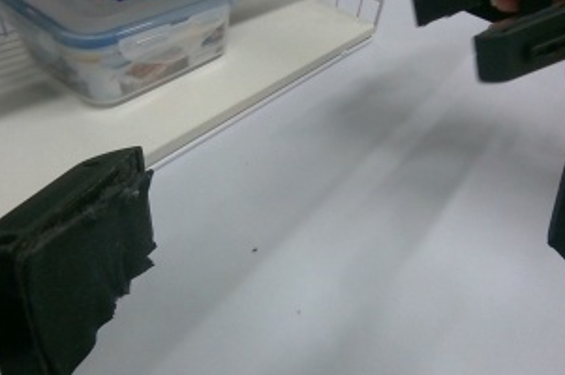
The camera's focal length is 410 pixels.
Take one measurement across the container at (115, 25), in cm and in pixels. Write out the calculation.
Real size: about 12.2 cm
Edge pixels: (24, 46), (229, 9)
Apparent size = sqrt((229 - 24)^2 + (46 - 9)^2) = 208 px
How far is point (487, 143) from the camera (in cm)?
31.0
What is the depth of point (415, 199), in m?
0.254
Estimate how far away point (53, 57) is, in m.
0.224
